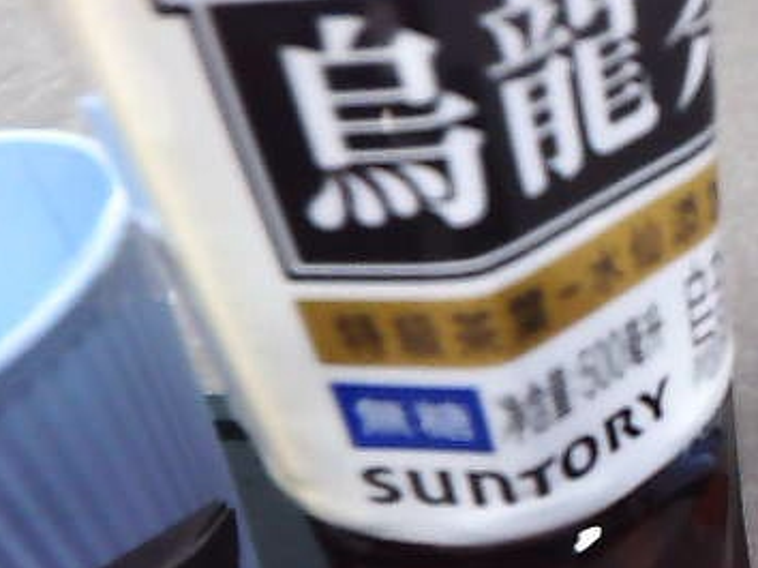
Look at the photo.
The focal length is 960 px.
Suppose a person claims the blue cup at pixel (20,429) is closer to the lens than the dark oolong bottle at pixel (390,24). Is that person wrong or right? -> wrong
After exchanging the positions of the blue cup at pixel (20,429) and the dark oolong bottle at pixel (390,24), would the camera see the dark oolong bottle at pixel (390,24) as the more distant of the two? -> yes
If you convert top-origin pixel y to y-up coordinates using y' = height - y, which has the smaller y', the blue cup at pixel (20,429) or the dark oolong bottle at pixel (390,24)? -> the blue cup
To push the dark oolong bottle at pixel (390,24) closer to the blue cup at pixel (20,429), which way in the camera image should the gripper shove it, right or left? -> left
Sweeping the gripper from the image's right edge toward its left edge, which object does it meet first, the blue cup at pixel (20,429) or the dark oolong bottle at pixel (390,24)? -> the dark oolong bottle
